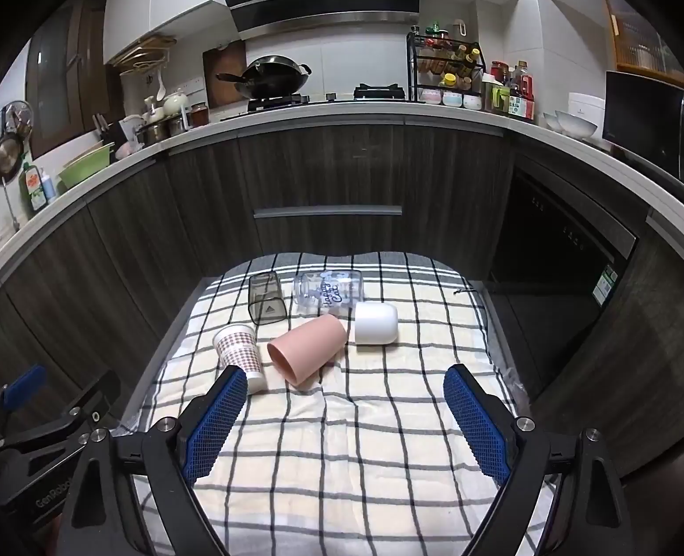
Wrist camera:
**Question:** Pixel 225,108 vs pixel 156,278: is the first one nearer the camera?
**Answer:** No.

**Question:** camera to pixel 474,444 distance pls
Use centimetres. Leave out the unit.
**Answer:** 7

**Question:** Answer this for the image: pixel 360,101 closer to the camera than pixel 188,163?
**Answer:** Yes.

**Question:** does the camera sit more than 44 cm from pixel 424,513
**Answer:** No.

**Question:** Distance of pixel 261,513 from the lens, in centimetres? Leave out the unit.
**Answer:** 22

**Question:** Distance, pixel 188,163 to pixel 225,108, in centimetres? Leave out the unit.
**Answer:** 58

